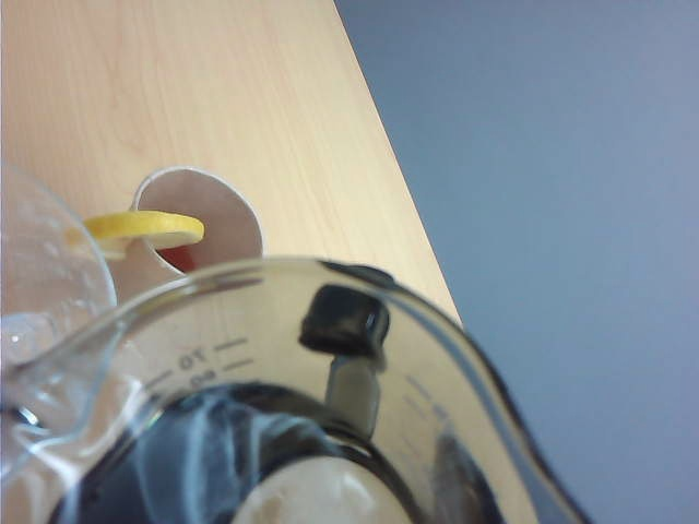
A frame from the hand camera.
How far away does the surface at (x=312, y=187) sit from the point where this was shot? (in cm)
51.8 cm or so.
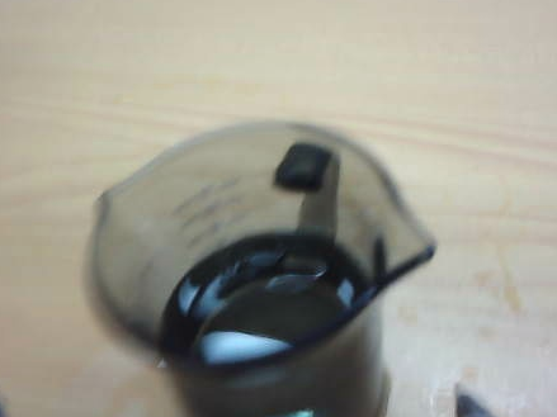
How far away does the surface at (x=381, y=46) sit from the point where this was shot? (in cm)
26.1 cm or so.
